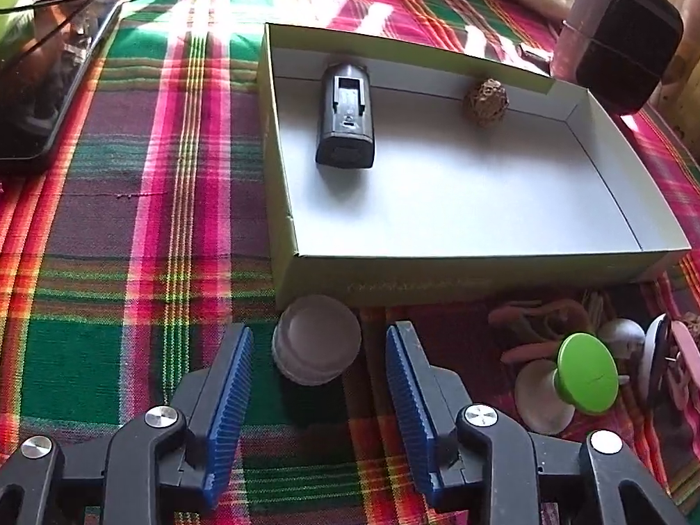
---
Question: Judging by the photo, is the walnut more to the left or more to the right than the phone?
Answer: right

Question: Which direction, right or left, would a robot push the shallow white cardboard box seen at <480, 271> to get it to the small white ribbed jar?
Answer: left

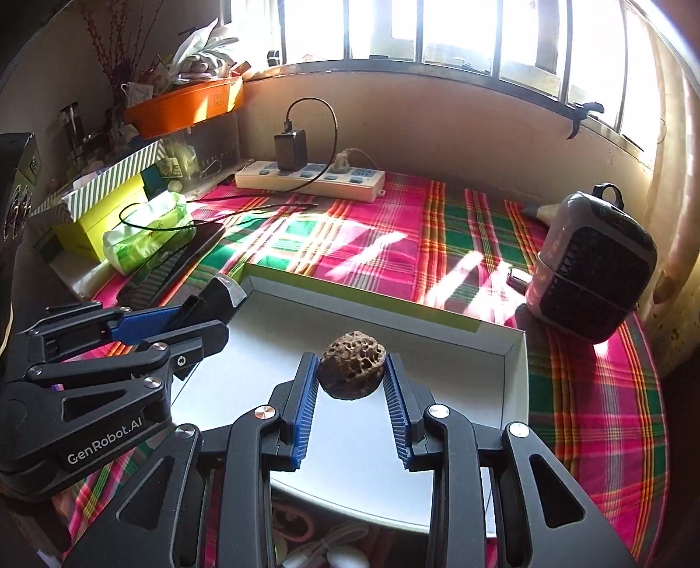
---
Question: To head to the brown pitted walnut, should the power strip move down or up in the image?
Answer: down

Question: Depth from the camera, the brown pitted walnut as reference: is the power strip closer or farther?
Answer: farther

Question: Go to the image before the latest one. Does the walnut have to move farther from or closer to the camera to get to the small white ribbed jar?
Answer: closer

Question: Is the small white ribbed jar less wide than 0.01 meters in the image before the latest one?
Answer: no

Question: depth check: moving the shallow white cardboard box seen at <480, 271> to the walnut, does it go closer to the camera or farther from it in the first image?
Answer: farther

